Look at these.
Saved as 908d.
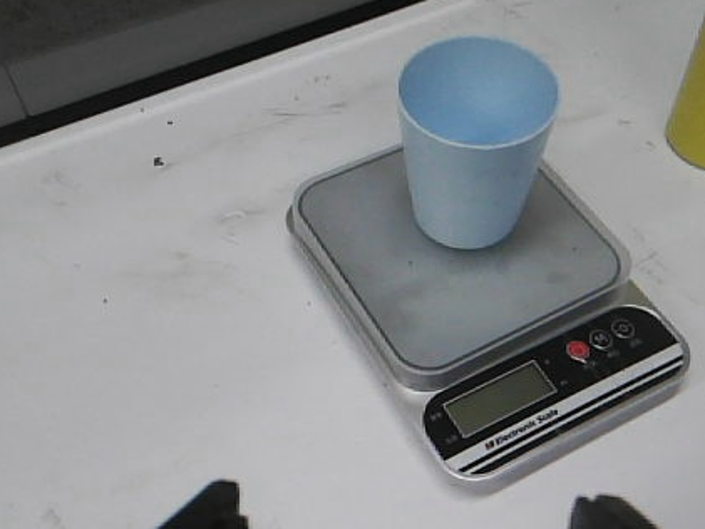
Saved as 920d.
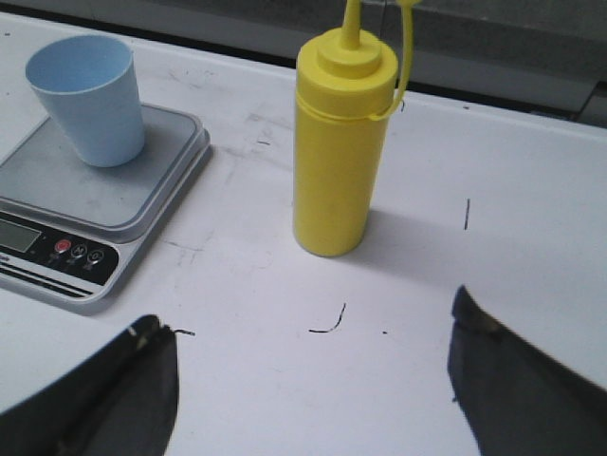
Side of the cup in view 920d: left.
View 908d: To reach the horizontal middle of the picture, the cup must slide left.
